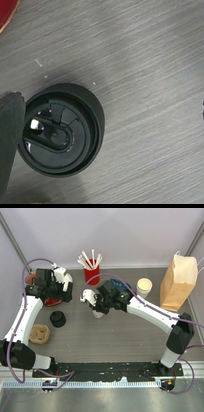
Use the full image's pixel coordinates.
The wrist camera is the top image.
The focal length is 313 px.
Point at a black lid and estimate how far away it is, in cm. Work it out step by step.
Location: (59, 129)
Endpoints: (54, 176), (71, 83)
Span in pixels = √((71 - 54)² + (176 - 83)²) = 95 px
Physical span ≈ 9.6 cm
Distance = focal length · physical span / span in pixels = 313 · 9.6 / 95 = 31.6 cm
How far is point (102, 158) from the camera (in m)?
0.370
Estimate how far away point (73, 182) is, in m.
0.371
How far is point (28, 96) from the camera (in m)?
0.360
